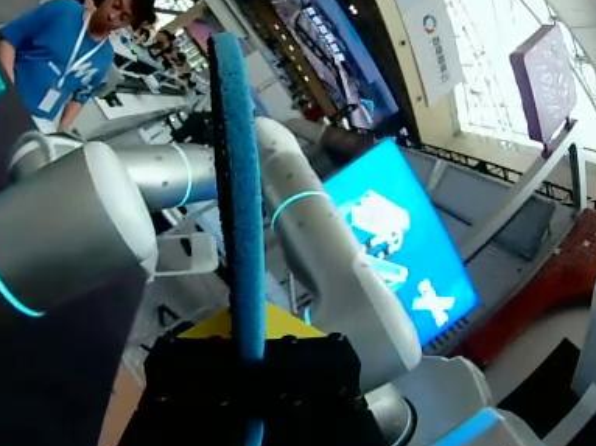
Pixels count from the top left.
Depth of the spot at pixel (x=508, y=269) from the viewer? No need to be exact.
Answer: It's roughly 228 cm from the lens.
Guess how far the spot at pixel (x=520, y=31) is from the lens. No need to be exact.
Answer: Roughly 456 cm.
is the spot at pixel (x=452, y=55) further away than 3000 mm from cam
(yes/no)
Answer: Yes
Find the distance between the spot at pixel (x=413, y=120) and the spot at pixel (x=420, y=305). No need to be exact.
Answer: Best guess: 662 cm.
